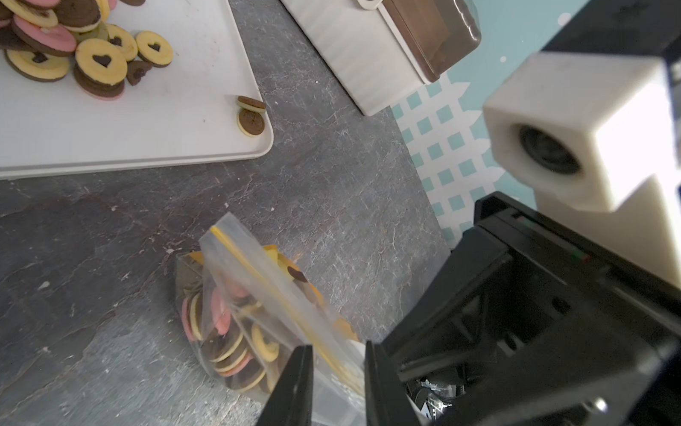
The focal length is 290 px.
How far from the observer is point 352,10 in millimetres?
405

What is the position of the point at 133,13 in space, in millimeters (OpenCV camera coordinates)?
(-193, -175, 256)

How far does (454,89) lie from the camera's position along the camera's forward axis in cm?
59.9

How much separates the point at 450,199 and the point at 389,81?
0.312 meters

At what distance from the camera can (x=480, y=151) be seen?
1.975ft

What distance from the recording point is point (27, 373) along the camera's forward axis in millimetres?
160

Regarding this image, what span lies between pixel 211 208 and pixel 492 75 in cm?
56.6

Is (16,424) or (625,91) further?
(16,424)

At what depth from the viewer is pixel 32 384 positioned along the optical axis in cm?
16.1

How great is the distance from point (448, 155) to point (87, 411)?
64.9cm

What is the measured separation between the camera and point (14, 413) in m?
0.154

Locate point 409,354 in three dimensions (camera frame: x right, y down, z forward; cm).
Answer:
(3.0, 5.7, 12.7)

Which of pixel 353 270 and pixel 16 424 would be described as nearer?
pixel 16 424

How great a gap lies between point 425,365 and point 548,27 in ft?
2.001

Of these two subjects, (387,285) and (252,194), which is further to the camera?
(387,285)

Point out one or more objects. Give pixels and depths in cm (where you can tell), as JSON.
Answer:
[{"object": "clear ziploc bag", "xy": [241, 305]}, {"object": "white tray", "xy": [55, 137], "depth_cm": 19.2}]

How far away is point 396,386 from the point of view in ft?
0.251

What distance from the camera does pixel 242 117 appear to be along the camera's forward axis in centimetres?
30.7
